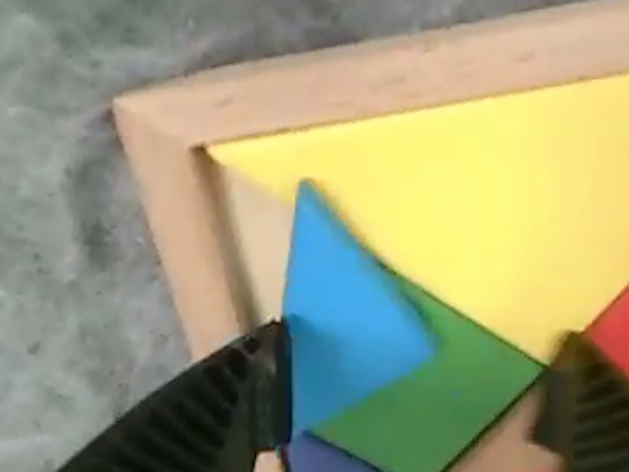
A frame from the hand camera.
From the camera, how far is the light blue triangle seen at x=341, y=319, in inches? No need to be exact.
6 inches
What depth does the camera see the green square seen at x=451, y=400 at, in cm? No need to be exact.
15 centimeters
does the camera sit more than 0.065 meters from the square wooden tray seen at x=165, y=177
Yes
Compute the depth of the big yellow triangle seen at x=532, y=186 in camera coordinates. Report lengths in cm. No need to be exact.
13 centimeters
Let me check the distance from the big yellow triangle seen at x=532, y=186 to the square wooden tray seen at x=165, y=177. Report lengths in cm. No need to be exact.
6 centimeters
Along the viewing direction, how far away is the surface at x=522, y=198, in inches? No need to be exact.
5 inches
